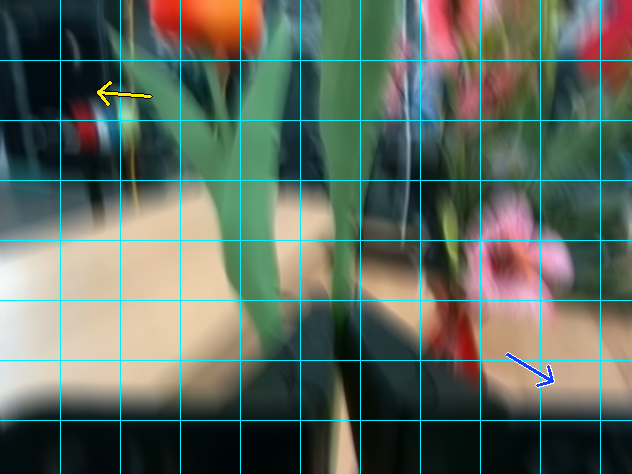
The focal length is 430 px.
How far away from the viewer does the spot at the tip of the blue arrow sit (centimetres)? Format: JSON {"value_cm": 44.2}
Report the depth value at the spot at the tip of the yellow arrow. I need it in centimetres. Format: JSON {"value_cm": 353.2}
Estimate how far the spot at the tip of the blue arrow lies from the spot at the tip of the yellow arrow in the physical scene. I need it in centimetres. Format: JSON {"value_cm": 399.7}
